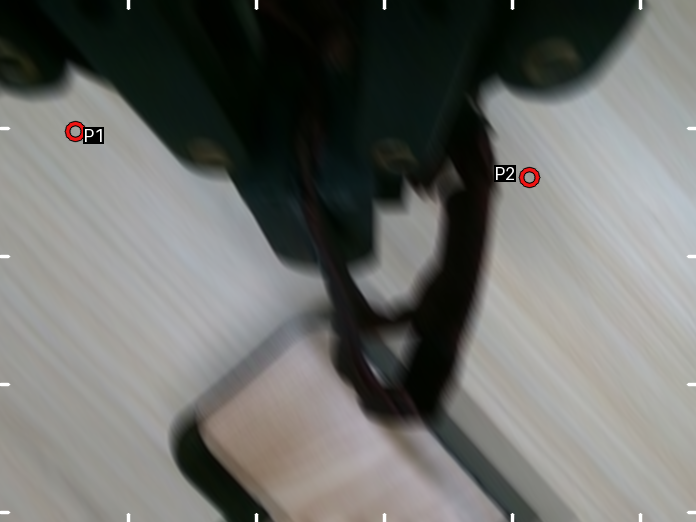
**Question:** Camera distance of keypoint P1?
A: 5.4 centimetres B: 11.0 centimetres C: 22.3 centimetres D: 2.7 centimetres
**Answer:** C

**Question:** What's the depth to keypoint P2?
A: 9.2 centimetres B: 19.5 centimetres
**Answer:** B

